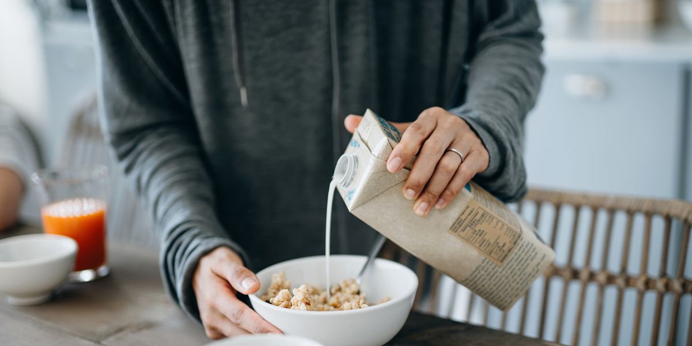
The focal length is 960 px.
Give the depth of the metal spoon @ 371,256 relative to the camera.
89.5 cm
Which is farther from the spot the photo was taken from, the milk carton @ 443,232 or the surface at 237,47?
The surface at 237,47
distance the milk carton @ 443,232 and the metal spoon @ 371,256
10.0 cm
